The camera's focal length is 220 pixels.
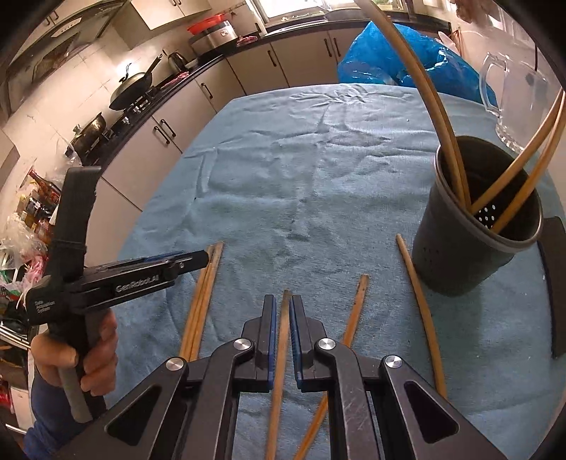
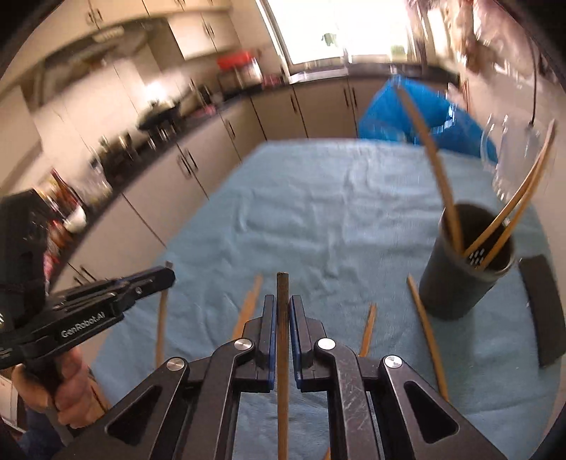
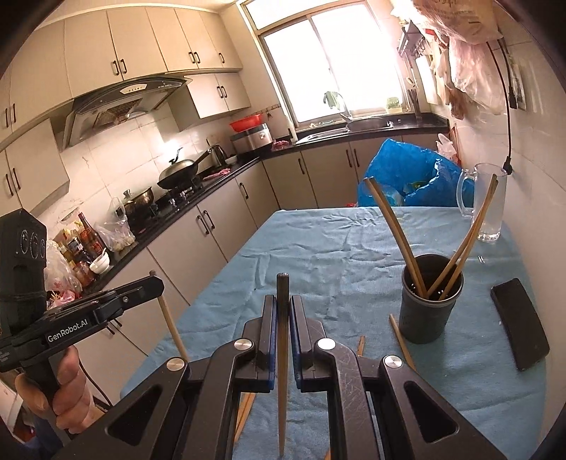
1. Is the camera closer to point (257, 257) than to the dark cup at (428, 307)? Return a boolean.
false
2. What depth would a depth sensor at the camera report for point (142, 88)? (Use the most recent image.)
approximately 817 millimetres
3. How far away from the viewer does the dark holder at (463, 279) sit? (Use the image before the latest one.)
approximately 122 millimetres
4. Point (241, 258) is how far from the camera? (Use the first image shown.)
approximately 223 millimetres
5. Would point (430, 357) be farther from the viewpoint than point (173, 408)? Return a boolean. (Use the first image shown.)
true
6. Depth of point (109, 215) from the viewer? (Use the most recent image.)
approximately 821 millimetres
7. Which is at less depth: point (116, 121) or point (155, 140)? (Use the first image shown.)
point (155, 140)
